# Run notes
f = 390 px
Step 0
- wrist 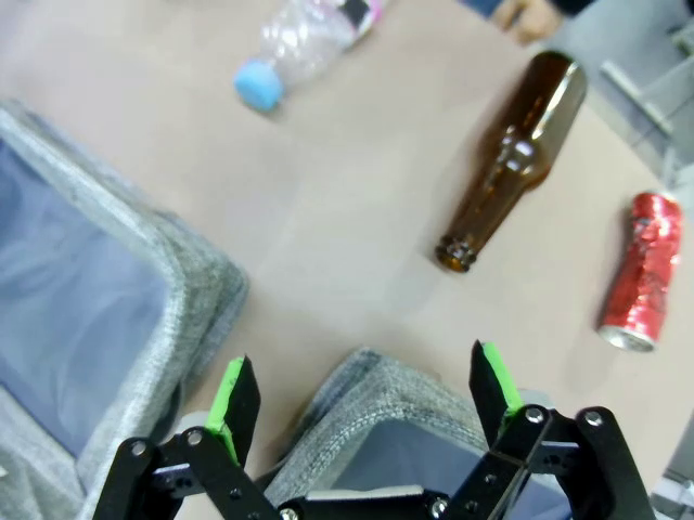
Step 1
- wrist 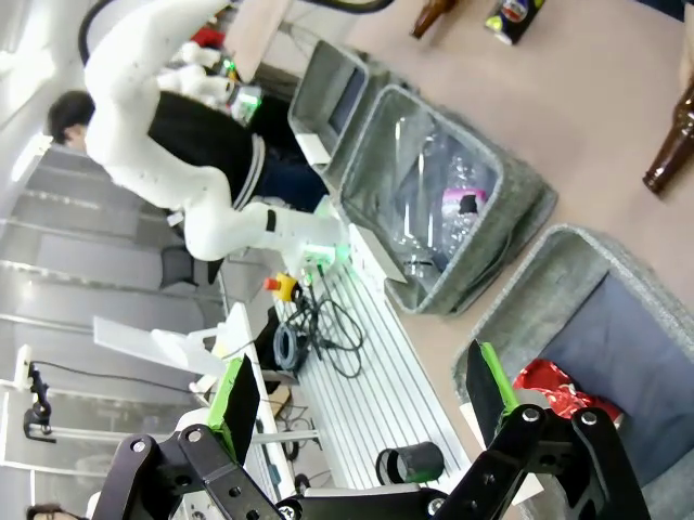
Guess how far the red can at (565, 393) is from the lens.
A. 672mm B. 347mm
B

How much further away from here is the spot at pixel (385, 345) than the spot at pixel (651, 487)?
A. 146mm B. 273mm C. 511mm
C

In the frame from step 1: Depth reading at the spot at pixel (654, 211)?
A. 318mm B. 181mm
A

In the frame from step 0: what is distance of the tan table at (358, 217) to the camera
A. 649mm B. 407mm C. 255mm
C

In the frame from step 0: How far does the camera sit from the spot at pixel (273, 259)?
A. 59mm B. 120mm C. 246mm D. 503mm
C

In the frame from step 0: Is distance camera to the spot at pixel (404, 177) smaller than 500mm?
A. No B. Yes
B

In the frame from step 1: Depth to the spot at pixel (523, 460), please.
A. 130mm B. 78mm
B

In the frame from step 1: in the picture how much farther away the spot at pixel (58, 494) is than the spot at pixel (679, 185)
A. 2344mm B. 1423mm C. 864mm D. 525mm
B

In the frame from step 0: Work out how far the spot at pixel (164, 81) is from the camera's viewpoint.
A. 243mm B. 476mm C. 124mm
A

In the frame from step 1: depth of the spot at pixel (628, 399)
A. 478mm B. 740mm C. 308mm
C

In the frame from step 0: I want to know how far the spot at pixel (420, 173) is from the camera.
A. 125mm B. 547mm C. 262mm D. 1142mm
C

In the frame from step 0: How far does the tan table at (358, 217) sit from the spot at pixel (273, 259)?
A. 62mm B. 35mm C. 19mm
A

